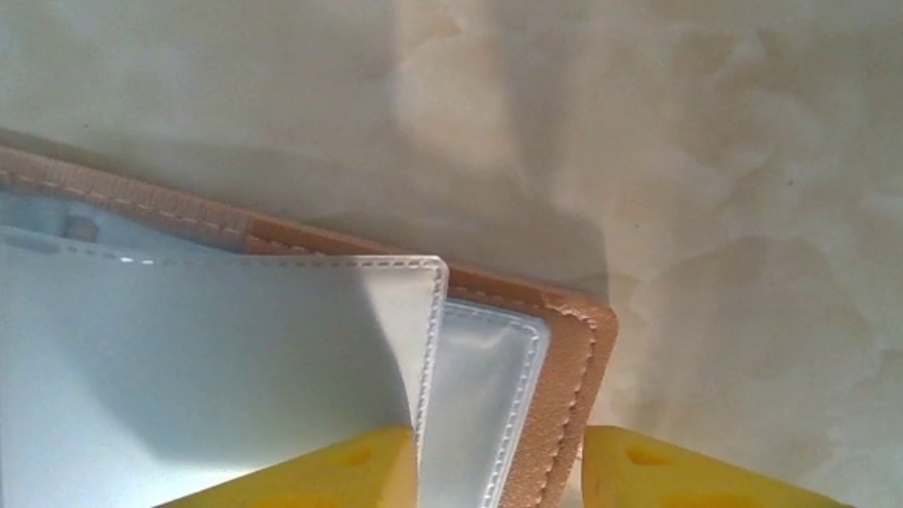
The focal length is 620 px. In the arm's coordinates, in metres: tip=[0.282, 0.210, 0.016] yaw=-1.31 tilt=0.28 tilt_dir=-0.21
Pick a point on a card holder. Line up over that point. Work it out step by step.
Card holder: at (544, 452)
Going straight down, the gripper lands at: (498, 439)
Gap right in the image ~ 0.007 m
Gap up in the image ~ -0.004 m
Image right, in the arm's axes = (cos(yaw), sin(yaw)) = (cos(-1.31), sin(-1.31)) = (0.258, -0.966)
Image up, in the arm's axes = (-sin(yaw), cos(yaw)) = (0.966, 0.258)
Move = gap right * image right + gap up * image up = 0.007 * (0.258, -0.966) + (-0.004) * (0.966, 0.258) = (-0.002, -0.008) m
Goal = tip + move = (0.282, 0.210) + (-0.002, -0.008) = (0.280, 0.202) m
Distance to move = sqrt((-0.002)**2 + (-0.008)**2) = 0.008 m
Lined up to begin with (within 0.02 m)? 0.008 < 0.02, so yes
